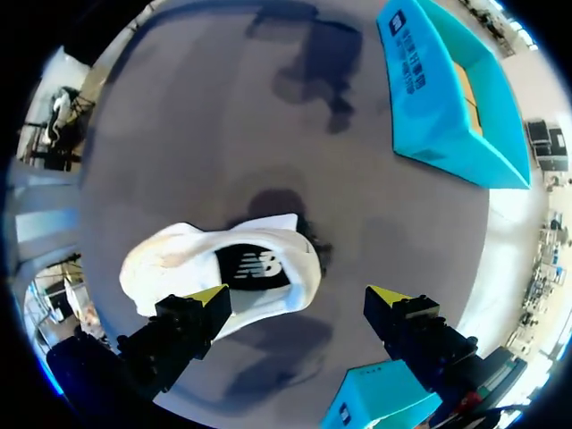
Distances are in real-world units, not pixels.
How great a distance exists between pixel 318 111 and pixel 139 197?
11.69 inches

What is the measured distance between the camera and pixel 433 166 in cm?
25.3

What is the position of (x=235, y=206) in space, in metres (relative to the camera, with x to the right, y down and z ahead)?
(-0.081, -0.016, 0.231)

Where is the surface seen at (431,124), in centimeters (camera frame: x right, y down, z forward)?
(15.3, -11.0, 15.7)

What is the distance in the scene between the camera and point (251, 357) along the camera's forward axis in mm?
259

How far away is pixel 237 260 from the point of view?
7.80 inches

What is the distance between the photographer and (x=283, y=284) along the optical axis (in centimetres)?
19.9

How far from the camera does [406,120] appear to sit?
20.3cm

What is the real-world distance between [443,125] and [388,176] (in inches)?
4.66

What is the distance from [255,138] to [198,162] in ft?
0.271

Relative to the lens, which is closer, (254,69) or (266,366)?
(254,69)

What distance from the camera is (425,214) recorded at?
0.260 metres

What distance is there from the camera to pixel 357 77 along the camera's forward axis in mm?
226

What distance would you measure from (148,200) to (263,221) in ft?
0.611

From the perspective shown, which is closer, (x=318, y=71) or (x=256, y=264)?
(x=256, y=264)

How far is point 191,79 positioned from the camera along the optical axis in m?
0.201

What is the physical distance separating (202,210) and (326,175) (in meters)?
0.171

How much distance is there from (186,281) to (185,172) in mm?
154

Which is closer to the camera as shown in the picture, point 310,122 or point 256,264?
point 256,264

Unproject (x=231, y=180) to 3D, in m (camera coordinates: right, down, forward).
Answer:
(-0.085, -0.050, 0.227)

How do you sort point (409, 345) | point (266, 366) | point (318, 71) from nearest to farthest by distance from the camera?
point (409, 345), point (318, 71), point (266, 366)

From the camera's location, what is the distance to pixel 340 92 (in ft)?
0.745

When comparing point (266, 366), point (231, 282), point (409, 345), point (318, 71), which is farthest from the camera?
point (266, 366)
